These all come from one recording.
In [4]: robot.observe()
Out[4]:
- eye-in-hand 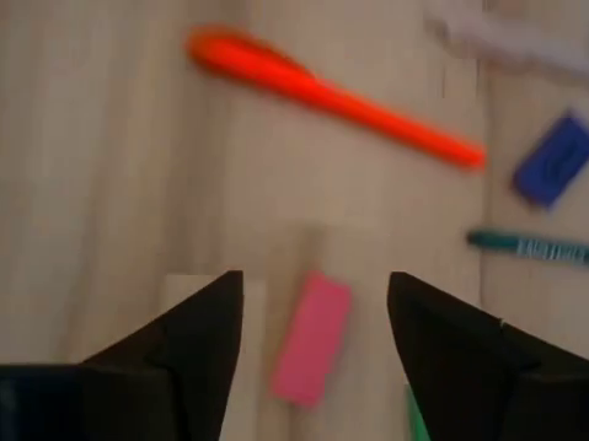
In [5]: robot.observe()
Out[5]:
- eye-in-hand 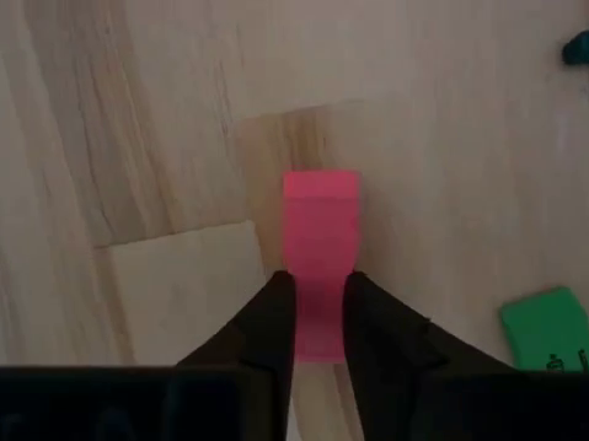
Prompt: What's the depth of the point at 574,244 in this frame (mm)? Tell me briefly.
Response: The depth is 108 mm.

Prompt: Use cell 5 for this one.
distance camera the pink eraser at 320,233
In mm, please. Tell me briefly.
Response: I'd estimate 96 mm.

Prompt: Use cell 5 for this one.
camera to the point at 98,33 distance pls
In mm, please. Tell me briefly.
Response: About 100 mm from the camera.

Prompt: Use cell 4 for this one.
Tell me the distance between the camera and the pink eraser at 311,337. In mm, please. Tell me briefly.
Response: 162 mm.

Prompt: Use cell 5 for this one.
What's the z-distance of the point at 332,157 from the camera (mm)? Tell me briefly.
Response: 105 mm.

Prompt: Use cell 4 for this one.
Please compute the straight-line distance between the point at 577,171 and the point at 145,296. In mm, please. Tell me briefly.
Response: Straight line: 196 mm.

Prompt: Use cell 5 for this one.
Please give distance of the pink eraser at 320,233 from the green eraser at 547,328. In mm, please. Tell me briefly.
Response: About 70 mm.

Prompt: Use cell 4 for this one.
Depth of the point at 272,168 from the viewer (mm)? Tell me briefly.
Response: It's 168 mm away.

